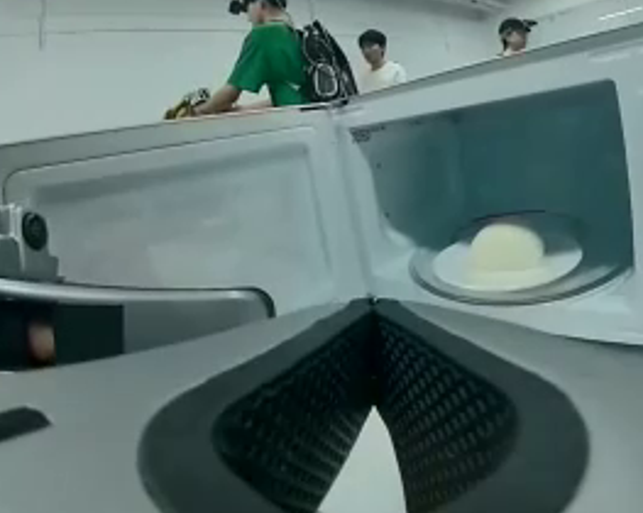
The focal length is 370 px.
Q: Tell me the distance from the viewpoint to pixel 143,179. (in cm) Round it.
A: 31 centimeters
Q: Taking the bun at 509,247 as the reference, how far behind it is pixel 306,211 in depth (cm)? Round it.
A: 6 centimeters
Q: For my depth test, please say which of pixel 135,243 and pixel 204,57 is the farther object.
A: pixel 204,57
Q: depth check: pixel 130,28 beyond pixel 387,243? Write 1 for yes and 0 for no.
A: 1
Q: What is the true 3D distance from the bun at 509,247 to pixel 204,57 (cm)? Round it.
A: 322 centimeters
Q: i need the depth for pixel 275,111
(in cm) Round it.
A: 35 centimeters
